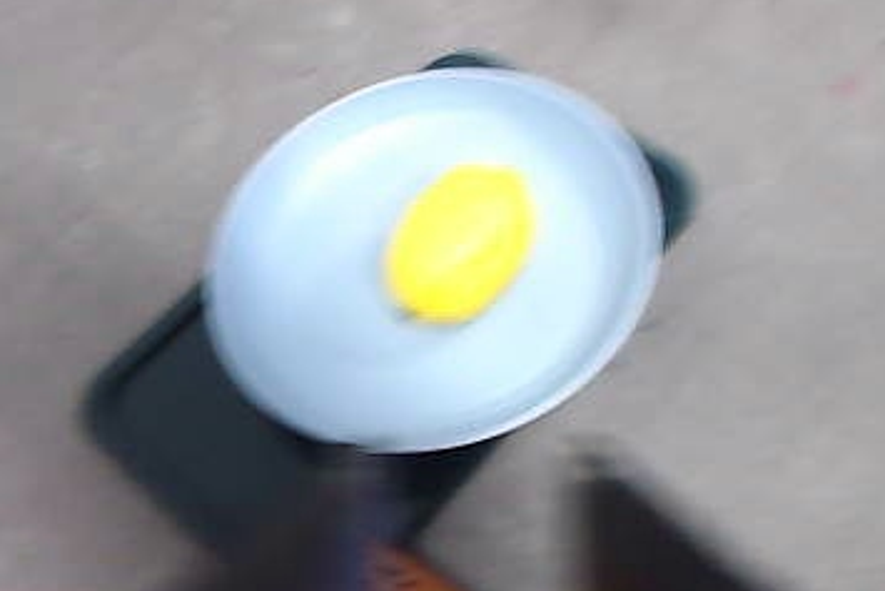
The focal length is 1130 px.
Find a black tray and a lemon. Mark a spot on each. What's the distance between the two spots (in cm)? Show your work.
Black tray: pixel (220, 467), depth ≈ 49.0 cm
Lemon: pixel (459, 243), depth ≈ 48.7 cm
Gap across the image ≈ 14.2 cm
Depth gap = 49.0 - 48.7 = 0.3 cm
Total distance = √(gap across the image² + depth gap²) = √(14.2² + 0.3²) = 14.2 cm
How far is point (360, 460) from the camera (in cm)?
48.2
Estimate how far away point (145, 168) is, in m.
0.599
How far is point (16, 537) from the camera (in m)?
0.494
